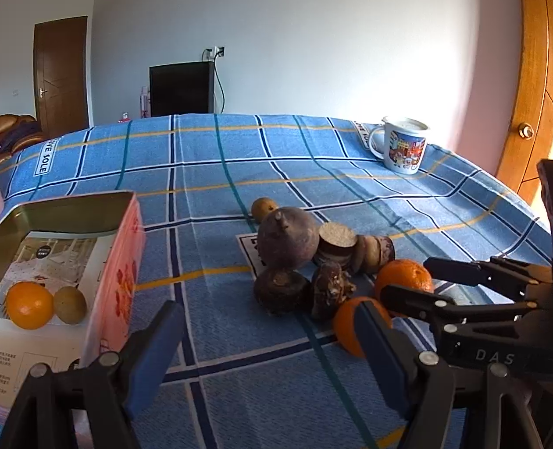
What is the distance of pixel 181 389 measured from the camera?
11.8cm

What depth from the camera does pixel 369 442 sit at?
9.9cm

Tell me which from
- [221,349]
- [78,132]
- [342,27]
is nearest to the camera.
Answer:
[221,349]

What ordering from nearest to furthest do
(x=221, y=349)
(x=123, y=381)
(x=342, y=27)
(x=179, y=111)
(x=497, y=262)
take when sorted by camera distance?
(x=123, y=381) → (x=221, y=349) → (x=497, y=262) → (x=342, y=27) → (x=179, y=111)

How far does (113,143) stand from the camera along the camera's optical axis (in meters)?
0.362

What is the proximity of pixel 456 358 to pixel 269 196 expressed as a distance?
264 millimetres

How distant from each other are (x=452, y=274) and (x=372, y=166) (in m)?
0.326

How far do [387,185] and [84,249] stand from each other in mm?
414

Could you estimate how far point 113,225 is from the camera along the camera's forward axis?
222 millimetres

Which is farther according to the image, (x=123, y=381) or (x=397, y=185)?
(x=397, y=185)

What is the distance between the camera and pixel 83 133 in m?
0.355

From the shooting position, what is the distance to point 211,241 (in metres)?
0.232

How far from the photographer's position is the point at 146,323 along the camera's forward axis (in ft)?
0.499

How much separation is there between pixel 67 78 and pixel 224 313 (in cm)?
451.2

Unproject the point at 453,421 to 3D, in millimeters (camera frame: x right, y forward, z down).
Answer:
(110, 102, 118)

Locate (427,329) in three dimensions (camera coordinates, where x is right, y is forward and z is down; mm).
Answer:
(115, 168, 78)

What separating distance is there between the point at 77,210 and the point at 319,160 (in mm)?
377

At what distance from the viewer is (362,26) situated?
0.955 metres

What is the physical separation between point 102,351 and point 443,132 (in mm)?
1282

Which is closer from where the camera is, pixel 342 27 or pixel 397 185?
pixel 397 185

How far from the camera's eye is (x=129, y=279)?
16.4cm

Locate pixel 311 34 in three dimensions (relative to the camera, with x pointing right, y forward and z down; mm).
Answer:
(188, 1120, -978)

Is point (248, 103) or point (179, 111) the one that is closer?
point (248, 103)
